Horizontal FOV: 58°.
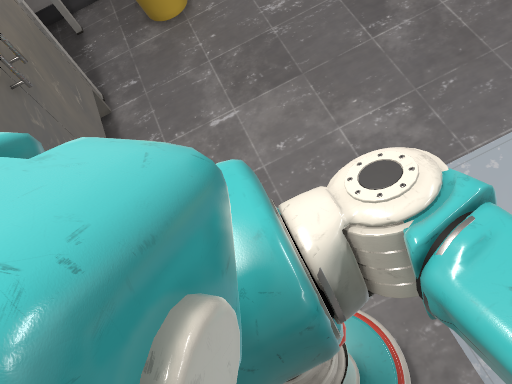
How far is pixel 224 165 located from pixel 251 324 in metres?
0.108

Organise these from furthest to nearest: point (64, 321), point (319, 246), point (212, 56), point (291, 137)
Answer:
point (212, 56)
point (291, 137)
point (319, 246)
point (64, 321)

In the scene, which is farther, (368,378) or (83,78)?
(83,78)

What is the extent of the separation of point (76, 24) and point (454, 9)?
1679 millimetres

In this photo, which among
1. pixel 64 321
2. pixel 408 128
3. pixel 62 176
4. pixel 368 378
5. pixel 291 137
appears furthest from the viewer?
pixel 291 137

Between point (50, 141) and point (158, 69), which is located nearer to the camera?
point (50, 141)

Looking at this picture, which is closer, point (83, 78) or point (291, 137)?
point (291, 137)

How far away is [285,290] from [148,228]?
15.5cm

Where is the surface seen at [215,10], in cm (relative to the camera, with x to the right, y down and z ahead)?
(-18.3, -82.0, 208.6)

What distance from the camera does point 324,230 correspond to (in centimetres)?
28.7

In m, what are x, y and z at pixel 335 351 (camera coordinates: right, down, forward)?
(0.051, 0.102, 0.295)

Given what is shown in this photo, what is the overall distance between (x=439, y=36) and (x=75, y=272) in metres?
1.858

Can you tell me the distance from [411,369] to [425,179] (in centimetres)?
110.7

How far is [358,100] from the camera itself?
1.668m

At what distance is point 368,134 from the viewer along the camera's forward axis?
1.594 meters

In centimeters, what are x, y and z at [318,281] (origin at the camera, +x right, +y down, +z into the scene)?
(3.9, 5.5, 28.6)

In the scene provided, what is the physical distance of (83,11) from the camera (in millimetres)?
2335

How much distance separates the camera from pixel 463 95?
156.9cm

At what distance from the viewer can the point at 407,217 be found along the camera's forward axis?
0.907 ft

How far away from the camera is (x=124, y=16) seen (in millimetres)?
2233

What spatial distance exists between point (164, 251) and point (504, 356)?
0.178 m

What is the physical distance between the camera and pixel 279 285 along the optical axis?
10.20 inches

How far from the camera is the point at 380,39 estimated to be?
1.770 m
